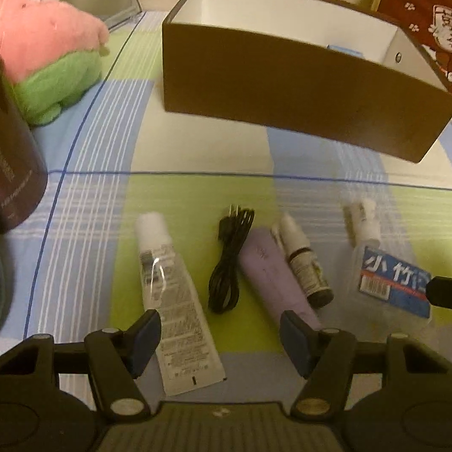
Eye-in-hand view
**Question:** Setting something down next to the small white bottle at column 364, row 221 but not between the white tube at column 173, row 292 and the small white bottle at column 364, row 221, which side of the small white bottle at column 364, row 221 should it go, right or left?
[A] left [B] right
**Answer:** [B] right

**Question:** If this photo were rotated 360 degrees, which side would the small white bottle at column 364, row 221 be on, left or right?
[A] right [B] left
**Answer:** [A] right

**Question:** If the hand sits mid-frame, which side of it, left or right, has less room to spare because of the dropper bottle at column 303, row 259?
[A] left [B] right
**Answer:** [B] right

